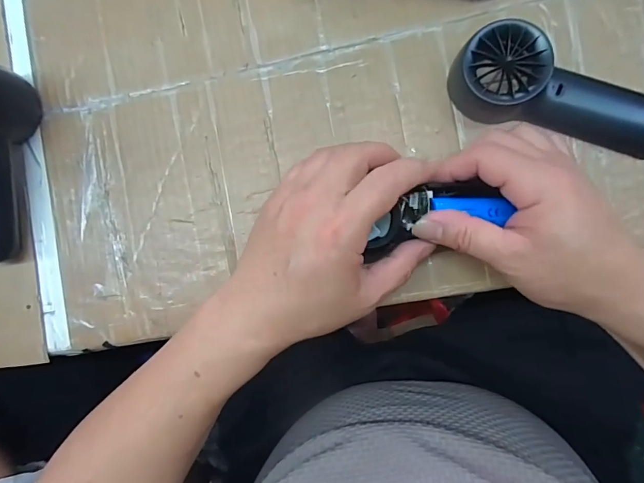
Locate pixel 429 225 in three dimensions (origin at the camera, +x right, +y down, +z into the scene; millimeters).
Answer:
(65, -10, 252)

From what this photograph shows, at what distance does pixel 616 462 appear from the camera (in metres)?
0.42

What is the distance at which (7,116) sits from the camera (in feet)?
0.99

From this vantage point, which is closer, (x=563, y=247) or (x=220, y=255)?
(x=563, y=247)

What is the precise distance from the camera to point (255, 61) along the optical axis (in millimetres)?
314

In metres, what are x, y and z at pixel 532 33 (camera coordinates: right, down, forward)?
(0.135, -0.134, 0.267)

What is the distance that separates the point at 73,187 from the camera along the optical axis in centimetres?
32.1

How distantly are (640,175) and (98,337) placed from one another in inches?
16.52

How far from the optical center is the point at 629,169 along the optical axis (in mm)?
292

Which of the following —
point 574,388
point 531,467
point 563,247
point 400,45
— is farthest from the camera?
point 574,388

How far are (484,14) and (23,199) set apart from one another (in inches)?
15.13

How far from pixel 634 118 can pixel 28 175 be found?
0.45 metres

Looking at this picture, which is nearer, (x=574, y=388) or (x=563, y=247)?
(x=563, y=247)

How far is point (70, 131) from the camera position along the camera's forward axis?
32.1cm

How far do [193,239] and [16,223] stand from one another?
0.472 ft

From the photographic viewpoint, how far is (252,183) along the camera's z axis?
1.021 feet

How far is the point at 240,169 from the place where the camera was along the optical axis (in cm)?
31.1

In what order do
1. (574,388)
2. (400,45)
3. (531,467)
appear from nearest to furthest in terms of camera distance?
(531,467) < (400,45) < (574,388)

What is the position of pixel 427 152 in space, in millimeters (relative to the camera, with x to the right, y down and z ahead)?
(77, -66, 303)

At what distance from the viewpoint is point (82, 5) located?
0.32 meters

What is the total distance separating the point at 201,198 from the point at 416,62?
193 millimetres

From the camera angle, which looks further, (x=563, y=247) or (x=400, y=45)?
(x=400, y=45)

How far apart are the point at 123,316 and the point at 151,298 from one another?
0.095ft
